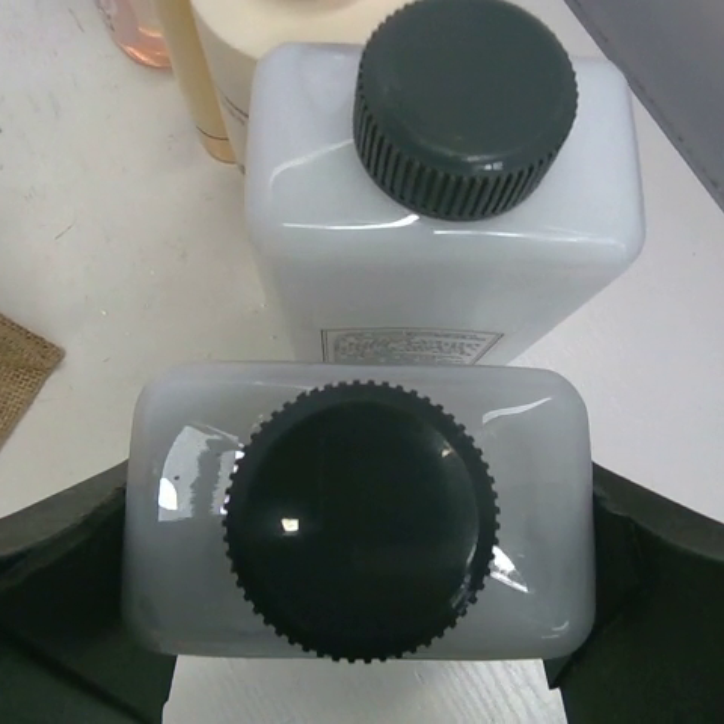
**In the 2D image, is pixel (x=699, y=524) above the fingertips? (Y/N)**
N

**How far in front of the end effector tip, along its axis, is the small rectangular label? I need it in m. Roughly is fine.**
0.02 m

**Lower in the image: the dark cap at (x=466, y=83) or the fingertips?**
The fingertips

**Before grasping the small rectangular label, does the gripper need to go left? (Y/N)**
N

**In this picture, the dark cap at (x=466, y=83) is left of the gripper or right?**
Right

